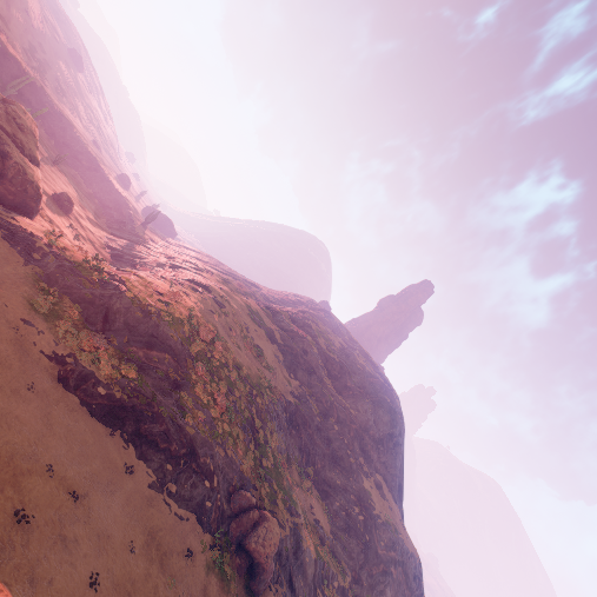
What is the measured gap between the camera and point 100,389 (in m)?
20.1

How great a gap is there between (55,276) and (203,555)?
18.4 metres

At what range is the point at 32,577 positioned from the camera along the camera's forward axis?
36.2ft

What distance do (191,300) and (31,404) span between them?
781 inches

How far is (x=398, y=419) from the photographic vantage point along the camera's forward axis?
6224cm

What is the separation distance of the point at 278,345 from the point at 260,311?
605 cm

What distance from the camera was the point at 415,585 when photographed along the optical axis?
147 feet

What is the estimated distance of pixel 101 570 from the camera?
13.9 meters

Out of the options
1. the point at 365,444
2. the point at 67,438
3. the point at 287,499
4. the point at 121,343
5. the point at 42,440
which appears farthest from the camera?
the point at 365,444

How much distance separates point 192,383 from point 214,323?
10.2m

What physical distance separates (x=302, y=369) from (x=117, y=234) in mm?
34396

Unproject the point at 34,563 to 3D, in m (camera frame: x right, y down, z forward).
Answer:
(-8.30, 8.29, 11.42)

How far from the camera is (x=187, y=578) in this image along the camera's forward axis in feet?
61.3

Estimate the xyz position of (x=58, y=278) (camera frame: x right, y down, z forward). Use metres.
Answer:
(-14.99, -1.26, 22.43)

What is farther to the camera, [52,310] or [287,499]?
[287,499]

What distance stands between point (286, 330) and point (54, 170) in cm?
3981

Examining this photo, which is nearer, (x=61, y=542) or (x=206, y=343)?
(x=61, y=542)

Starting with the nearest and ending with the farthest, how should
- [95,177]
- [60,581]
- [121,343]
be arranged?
[60,581], [121,343], [95,177]

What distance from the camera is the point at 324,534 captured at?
35479 mm

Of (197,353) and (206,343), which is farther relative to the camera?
(206,343)

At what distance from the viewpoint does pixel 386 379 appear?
72.7 m

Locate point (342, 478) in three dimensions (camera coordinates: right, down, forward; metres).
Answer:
(4.77, 20.52, 43.84)

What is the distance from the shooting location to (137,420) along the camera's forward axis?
2128 centimetres
